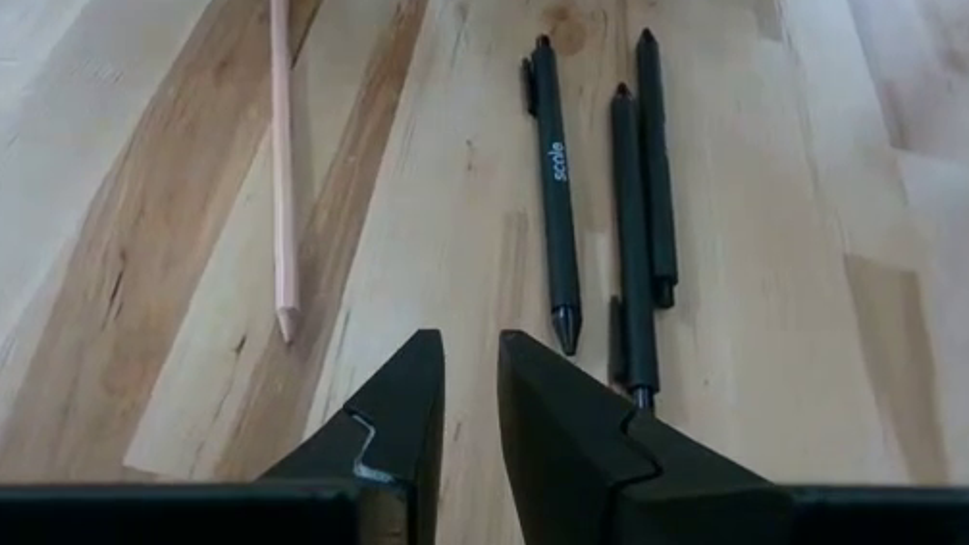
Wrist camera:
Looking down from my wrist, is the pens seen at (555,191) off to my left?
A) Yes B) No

B)

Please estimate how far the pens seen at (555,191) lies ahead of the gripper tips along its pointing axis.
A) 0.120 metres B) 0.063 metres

A)

